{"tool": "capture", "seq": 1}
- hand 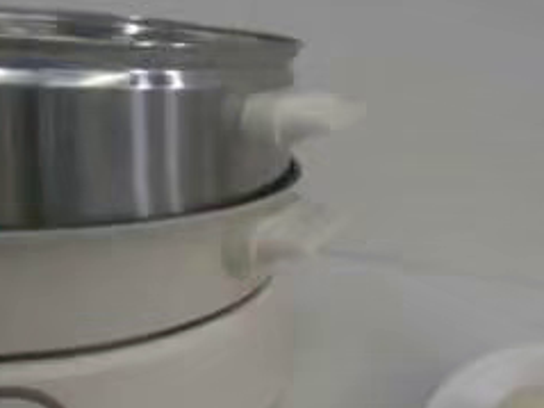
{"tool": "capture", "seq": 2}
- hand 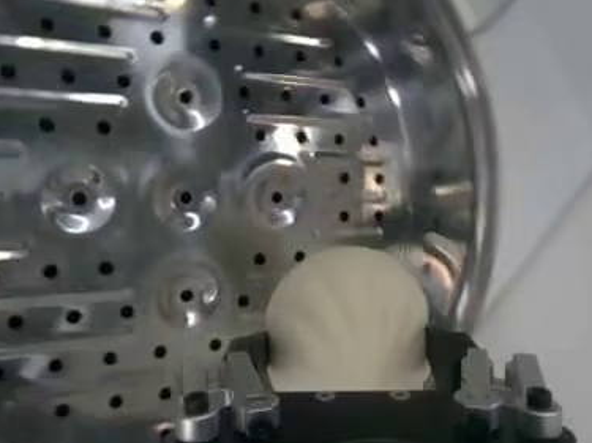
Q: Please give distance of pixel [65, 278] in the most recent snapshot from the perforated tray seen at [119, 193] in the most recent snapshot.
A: 0.049 meters
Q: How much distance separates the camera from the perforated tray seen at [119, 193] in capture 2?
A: 0.270 meters
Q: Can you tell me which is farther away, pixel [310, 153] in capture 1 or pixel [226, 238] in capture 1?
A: pixel [310, 153] in capture 1
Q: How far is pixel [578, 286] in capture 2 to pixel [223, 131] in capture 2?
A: 0.414 meters
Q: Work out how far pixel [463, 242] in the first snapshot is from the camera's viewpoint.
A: 0.716 meters
